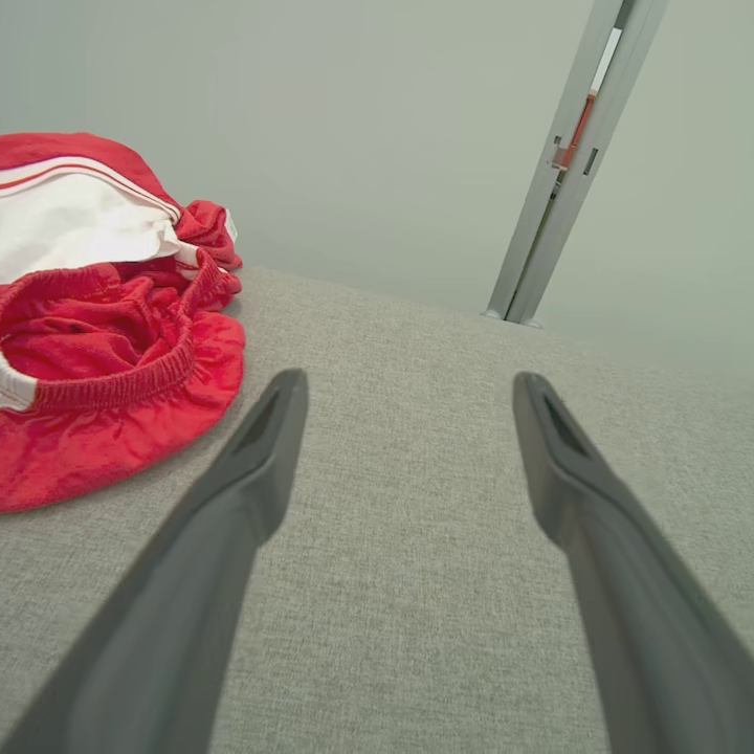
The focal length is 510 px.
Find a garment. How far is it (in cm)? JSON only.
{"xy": [60, 345], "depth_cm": 24.3}
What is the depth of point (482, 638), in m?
0.211
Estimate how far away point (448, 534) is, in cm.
24.9
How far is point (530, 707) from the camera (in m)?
0.194
